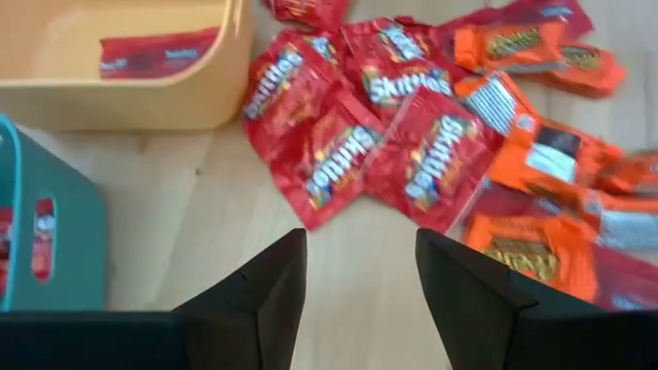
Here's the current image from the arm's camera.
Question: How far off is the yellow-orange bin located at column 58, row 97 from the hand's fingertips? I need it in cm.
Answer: Approx. 19.8 centimetres.

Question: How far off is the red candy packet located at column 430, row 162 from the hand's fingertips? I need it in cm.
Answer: Approx. 11.8 centimetres.

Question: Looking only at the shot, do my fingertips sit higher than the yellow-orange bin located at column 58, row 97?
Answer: No.

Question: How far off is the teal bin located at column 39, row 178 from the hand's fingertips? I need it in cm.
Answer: Approx. 17.7 centimetres.

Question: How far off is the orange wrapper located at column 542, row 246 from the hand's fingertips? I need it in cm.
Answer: Approx. 14.3 centimetres.

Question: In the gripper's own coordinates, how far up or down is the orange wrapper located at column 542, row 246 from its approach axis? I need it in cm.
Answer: Down 4.3 centimetres.

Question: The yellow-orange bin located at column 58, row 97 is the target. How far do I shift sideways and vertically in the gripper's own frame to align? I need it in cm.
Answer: Left 16.7 centimetres, up 4.0 centimetres.

